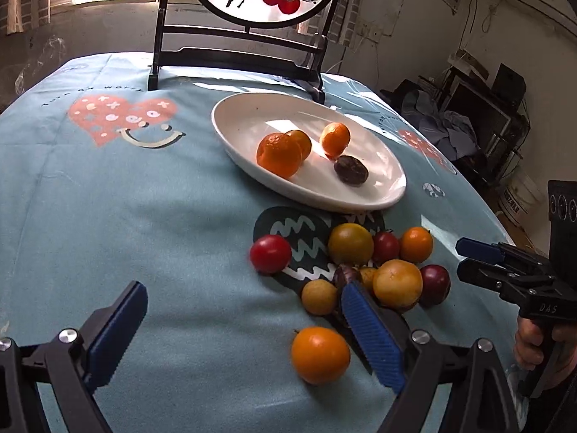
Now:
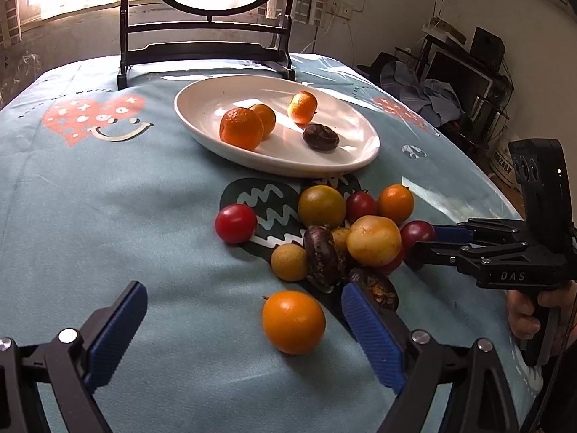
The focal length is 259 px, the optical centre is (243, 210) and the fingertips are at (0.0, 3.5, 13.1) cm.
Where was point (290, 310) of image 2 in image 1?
[321, 346]
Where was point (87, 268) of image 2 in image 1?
[115, 283]
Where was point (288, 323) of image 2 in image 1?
[315, 356]
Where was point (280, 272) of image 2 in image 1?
[310, 307]
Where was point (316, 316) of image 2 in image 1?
[341, 351]
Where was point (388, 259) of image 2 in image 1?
[409, 302]
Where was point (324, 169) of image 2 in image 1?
[356, 206]
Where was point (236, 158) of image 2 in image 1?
[271, 184]
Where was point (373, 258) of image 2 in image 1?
[396, 301]
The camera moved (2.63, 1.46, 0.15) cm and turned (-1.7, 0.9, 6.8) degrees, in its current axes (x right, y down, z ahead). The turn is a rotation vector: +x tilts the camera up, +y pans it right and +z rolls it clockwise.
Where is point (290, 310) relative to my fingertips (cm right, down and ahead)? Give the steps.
In image 1: (321, 346)
Lens distortion: too large to triangulate
Depth ≈ 12.8 cm
Right of the camera ≈ 2.4 cm
Down from the camera ≈ 5.2 cm
From the fingertips = (right, down, depth) - fingertips = (2.4, 5.2, 12.8) - (0.0, 3.5, 13.1) = (2.4, 1.7, -0.3) cm
Between the fingers? maybe
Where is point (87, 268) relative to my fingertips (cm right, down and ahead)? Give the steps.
In image 1: (115, 283)
Lens distortion: too large to triangulate
Depth ≈ 15.4 cm
Right of the camera ≈ -10.9 cm
Down from the camera ≈ 4.1 cm
From the fingertips = (right, down, depth) - fingertips = (-10.9, 4.1, 15.4) - (0.0, 3.5, 13.1) = (-10.9, 0.6, 2.3) cm
Between the fingers? no
